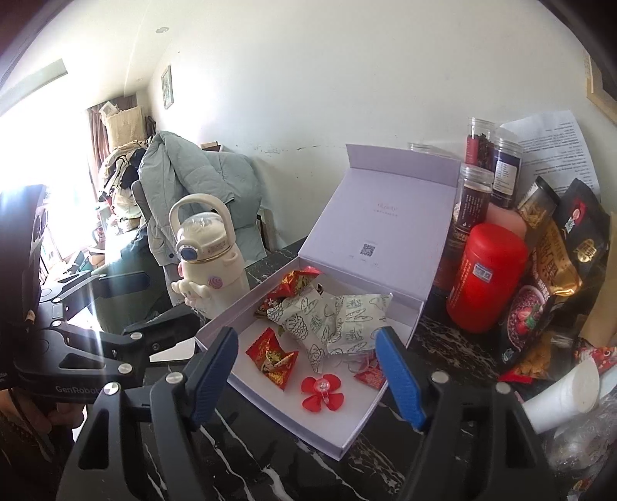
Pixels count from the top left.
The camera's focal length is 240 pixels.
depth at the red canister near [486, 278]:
25.2 centimetres
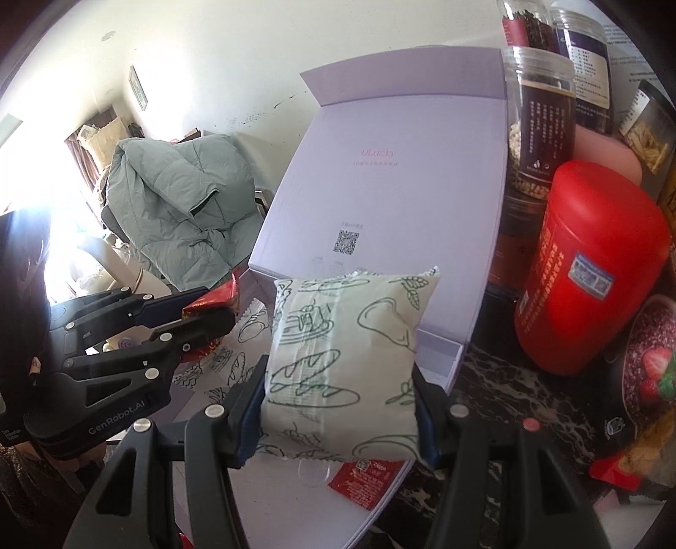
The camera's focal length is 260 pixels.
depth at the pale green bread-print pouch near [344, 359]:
8.3 centimetres
